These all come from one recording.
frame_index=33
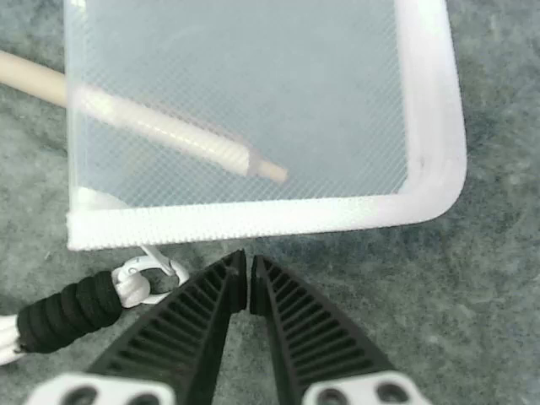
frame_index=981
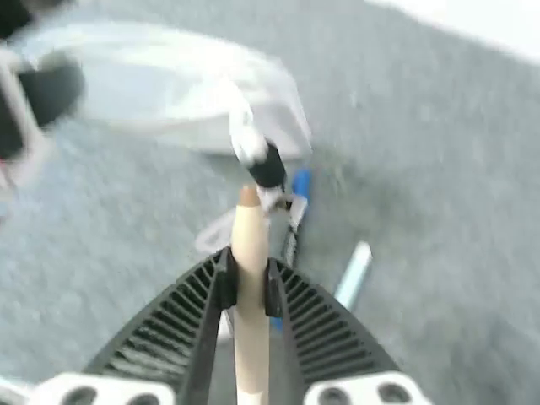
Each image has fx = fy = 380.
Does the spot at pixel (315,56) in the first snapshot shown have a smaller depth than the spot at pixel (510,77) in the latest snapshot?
yes
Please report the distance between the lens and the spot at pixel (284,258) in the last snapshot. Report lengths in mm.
319 millimetres
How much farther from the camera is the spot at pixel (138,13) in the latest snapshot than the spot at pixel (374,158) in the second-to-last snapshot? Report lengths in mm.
385 millimetres
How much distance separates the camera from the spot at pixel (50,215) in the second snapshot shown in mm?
377 millimetres
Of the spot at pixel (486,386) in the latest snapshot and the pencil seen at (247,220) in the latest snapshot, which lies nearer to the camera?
the pencil seen at (247,220) in the latest snapshot
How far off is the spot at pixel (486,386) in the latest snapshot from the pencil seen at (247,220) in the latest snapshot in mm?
229 millimetres
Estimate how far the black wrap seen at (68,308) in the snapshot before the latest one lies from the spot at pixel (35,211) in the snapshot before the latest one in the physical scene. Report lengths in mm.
39 millimetres
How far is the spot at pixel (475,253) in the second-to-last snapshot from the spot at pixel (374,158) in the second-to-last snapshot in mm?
51 millimetres
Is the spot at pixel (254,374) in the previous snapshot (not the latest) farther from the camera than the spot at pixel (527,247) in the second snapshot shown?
no
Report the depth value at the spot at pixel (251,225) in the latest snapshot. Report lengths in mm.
124 millimetres
